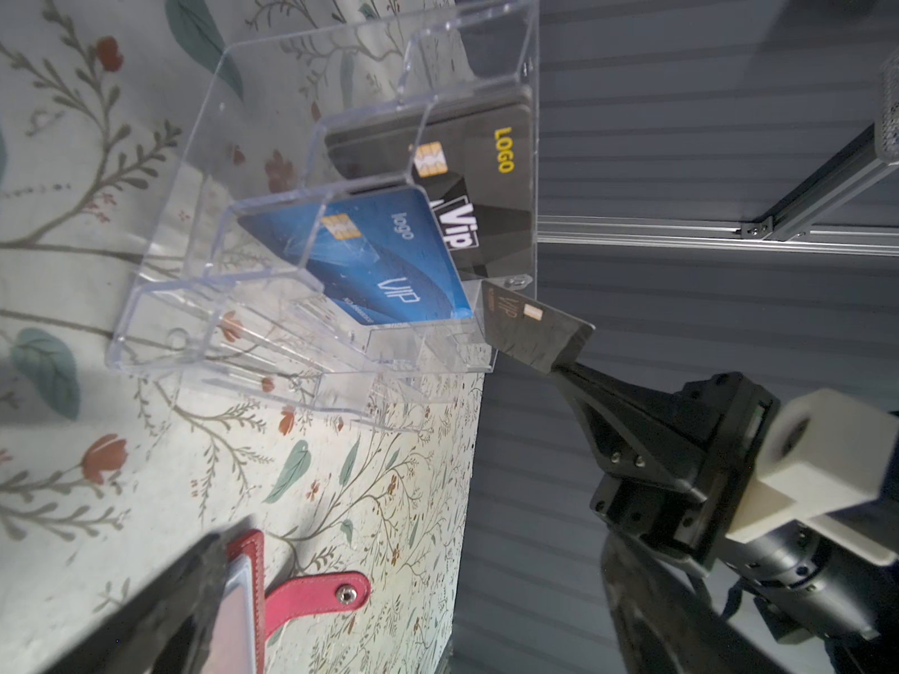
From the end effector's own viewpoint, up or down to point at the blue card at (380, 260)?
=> up
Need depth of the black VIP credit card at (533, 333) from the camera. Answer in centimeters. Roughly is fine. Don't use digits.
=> twenty-one centimetres
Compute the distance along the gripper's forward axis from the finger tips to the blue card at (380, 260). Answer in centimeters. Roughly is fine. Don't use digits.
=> six centimetres
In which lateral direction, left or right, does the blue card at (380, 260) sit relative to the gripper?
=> left
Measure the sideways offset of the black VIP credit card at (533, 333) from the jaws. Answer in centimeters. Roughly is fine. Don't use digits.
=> right seven centimetres
